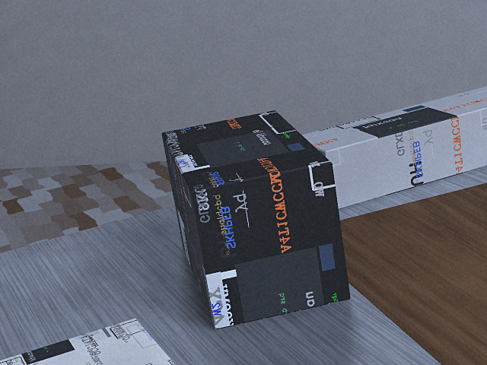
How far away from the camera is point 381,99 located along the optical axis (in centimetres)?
310.6

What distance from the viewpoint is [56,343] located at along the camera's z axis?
1.648 ft

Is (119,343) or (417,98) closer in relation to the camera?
(119,343)

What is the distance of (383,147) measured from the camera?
0.63 meters

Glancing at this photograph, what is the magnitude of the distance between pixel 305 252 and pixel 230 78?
109.80 inches

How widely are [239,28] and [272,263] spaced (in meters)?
2.75

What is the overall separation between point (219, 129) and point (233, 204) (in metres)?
0.10

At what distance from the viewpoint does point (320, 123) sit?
3.20 meters

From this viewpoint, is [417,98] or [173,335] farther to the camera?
[417,98]

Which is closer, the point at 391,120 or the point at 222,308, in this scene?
the point at 222,308

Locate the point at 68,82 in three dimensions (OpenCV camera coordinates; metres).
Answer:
(-0.592, -0.338, 3.458)

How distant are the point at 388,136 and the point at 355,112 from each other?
100.10 inches

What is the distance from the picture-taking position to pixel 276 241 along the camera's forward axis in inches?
18.99

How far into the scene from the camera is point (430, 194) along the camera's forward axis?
62.5 centimetres

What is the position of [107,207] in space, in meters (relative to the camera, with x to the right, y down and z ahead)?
(-0.404, 0.074, 3.043)

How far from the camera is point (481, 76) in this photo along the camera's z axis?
2.98 metres

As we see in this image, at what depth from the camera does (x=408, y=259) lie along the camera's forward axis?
533 mm
